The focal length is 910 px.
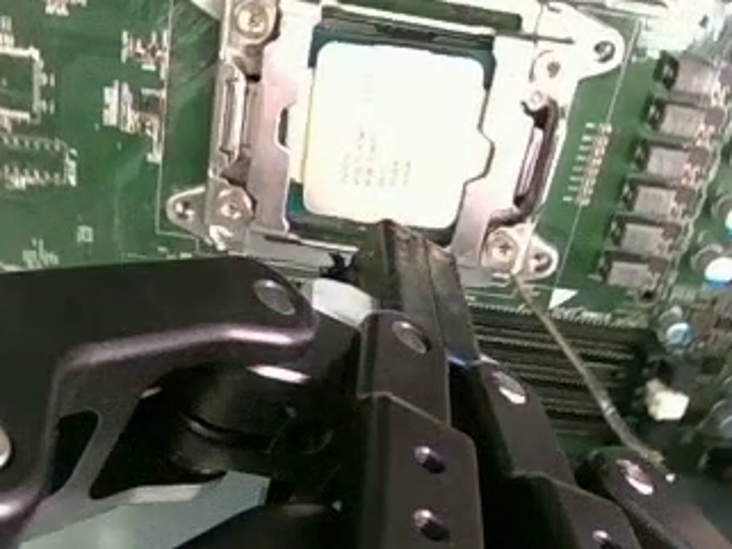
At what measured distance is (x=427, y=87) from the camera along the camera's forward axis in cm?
21.2

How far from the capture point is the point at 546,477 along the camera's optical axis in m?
0.102

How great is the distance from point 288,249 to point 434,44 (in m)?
0.063

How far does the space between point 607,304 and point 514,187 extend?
0.048 meters

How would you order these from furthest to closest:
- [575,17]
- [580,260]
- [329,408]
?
[580,260] > [575,17] > [329,408]

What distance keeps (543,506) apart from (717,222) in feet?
0.537

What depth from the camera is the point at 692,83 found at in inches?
8.47

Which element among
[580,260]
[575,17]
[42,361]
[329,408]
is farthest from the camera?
[580,260]

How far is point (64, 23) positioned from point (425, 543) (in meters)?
0.174

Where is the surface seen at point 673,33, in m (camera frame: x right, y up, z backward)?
(0.072, 0.056, -0.217)

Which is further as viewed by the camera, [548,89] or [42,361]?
[548,89]

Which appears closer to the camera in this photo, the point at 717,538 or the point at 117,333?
the point at 117,333

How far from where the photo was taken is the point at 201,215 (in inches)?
9.19

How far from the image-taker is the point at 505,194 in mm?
226

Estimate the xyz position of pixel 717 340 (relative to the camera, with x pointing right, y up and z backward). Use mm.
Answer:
(98, -19, -255)

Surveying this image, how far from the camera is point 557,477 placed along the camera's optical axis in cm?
10.6

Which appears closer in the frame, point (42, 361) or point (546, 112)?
point (42, 361)

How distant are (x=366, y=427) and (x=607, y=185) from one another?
15.7 cm

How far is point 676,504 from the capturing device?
11.5 centimetres

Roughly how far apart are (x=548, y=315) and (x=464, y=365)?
0.130m

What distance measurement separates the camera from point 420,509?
0.082m

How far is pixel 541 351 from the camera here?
9.98 inches

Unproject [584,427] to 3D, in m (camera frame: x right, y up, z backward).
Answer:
(0.064, -0.045, -0.265)
